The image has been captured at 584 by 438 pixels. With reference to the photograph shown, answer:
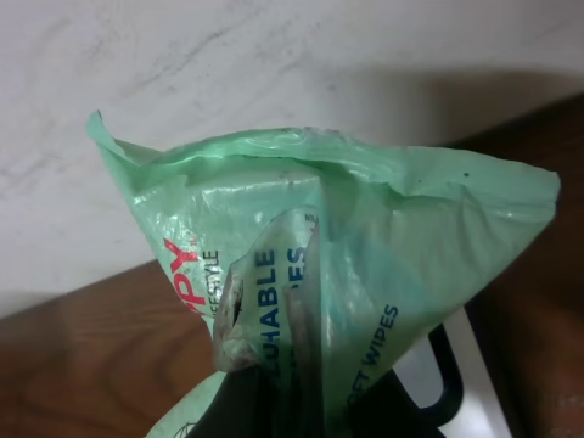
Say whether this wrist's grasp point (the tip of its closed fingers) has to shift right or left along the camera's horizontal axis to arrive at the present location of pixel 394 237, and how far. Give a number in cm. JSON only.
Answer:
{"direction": "right", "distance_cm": 2.0}

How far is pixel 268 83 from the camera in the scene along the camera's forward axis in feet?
0.63

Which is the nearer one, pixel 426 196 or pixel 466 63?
pixel 426 196

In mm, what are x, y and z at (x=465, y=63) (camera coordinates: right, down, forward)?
(82, -74, 185)

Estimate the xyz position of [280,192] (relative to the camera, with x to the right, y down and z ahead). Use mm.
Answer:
(-2, -5, 83)

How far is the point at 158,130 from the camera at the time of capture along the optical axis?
222 mm

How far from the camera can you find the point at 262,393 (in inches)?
2.53

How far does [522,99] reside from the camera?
0.21 m

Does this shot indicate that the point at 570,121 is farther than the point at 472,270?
Yes

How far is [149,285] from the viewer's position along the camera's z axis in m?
0.38

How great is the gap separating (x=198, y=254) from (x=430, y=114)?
174mm

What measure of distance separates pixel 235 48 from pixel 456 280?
0.14 m

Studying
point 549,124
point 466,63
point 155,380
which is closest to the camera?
point 466,63

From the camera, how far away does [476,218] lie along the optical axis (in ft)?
0.29

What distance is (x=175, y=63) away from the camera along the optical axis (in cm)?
18.1

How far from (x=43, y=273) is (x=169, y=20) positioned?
14.21 inches

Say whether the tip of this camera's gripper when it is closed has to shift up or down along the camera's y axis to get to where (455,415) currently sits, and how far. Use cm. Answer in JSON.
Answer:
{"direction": "down", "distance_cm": 2.9}

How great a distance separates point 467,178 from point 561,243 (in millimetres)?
132

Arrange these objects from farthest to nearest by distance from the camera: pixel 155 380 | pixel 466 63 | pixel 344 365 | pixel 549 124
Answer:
pixel 155 380, pixel 549 124, pixel 466 63, pixel 344 365

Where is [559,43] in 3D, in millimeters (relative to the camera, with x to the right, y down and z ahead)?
(121, -80, 175)

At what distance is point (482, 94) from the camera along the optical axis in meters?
0.20

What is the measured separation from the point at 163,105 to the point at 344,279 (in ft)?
0.54

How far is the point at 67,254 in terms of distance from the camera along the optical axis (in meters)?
0.38

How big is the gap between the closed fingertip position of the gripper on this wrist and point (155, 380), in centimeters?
27.7

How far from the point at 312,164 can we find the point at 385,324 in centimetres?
3.9

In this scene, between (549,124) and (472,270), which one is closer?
(472,270)

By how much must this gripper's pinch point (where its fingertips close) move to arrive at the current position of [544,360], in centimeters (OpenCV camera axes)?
(11.2, 2.9, 7.9)
